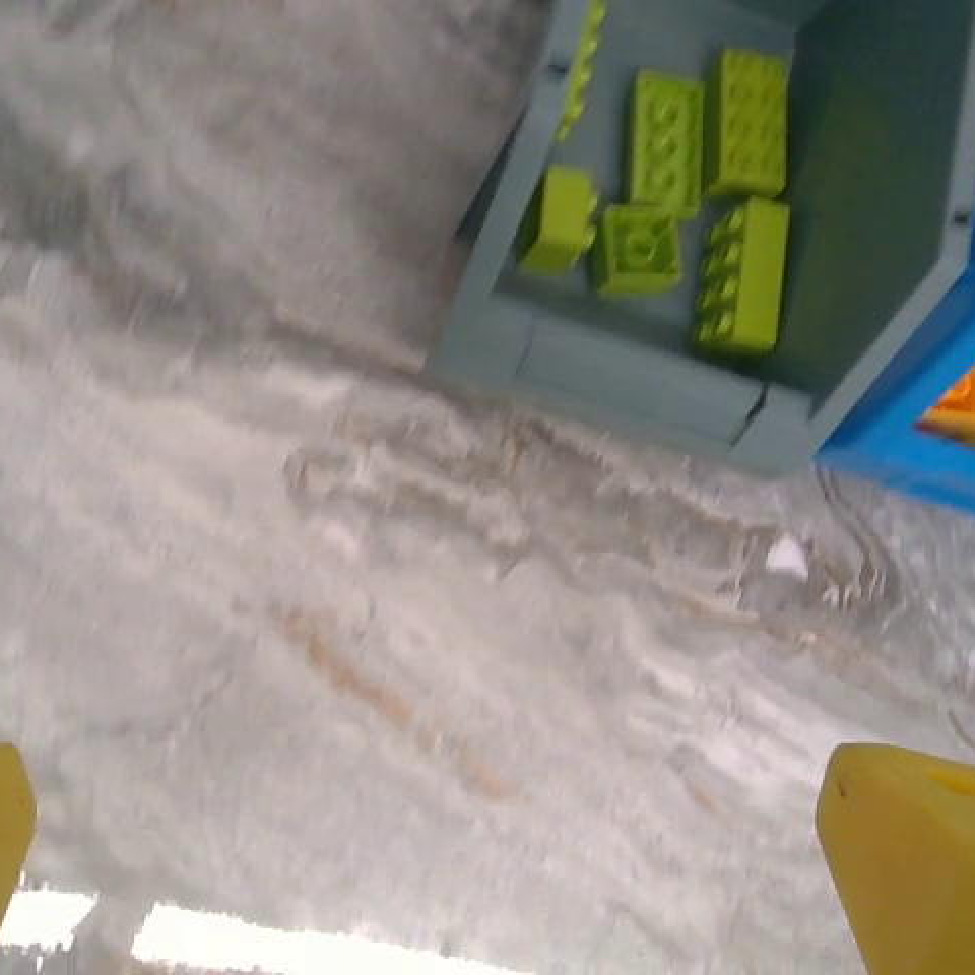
Horizontally in the photo, is the path from the lime brick at [557, 232] to the lime green lego at [742, 275] to the right or to the left?
=> right
Is a gripper opening of 0.79 inches too small to fit around the lime green lego at [742, 275]?
=> yes
